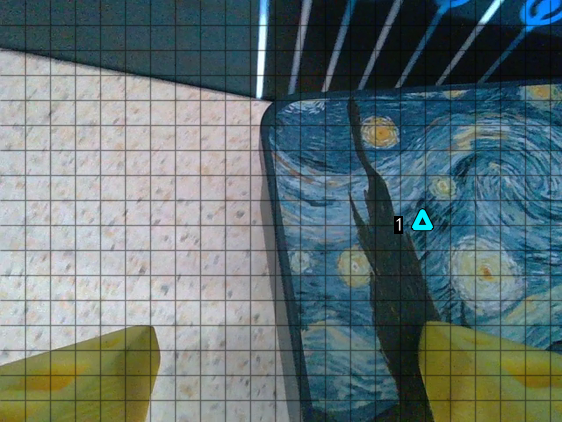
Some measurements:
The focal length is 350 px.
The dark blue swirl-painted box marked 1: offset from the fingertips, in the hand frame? 4.1cm to the right, 2.5cm up and 2.5cm forward
